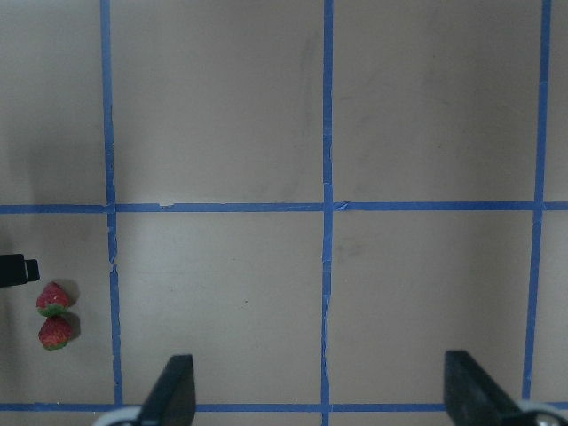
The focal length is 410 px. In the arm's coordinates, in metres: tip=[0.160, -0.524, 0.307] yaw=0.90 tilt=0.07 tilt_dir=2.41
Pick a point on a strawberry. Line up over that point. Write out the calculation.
Strawberry: at (51, 302)
Going straight down, the gripper lands at: (298, 257)
Offset right in the image ≈ -0.270 m
Offset up in the image ≈ -0.039 m
Image right, in the arm's axes = (cos(yaw), sin(yaw)) = (cos(0.90), sin(0.90)) = (0.622, 0.783)
Image up, in the arm's axes = (-sin(yaw), cos(yaw)) = (-0.783, 0.622)
Move = offset right × image right + offset up × image up = -0.270 × (0.622, 0.783) + (-0.039) × (-0.783, 0.622) = (-0.137, -0.236) m
New position = tip + move = (0.160, -0.524) + (-0.137, -0.236) = (0.023, -0.760) m
Distance to move = √((-0.137)² + (-0.236)²) = 0.273 m
Lined up before moving (within 0.02 m)? 0.273 ≥ 0.02, so no
